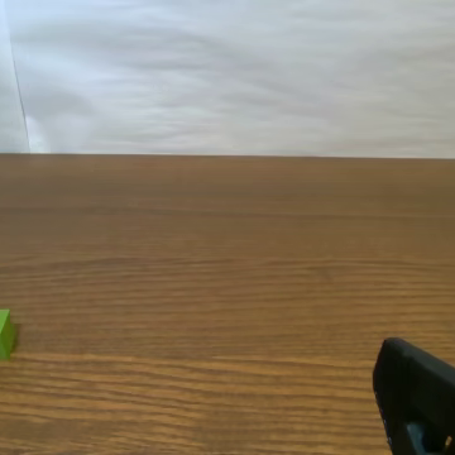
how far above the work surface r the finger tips 17.2 cm
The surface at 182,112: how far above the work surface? 6.4 cm
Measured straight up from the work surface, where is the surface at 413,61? 13.7 cm
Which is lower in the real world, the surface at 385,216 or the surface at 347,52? the surface at 385,216
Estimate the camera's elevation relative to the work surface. 25.0 cm
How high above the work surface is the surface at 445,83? 10.9 cm
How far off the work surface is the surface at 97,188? 0.0 cm
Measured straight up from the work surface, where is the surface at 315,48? 15.0 cm
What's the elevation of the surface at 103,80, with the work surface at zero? 10.6 cm
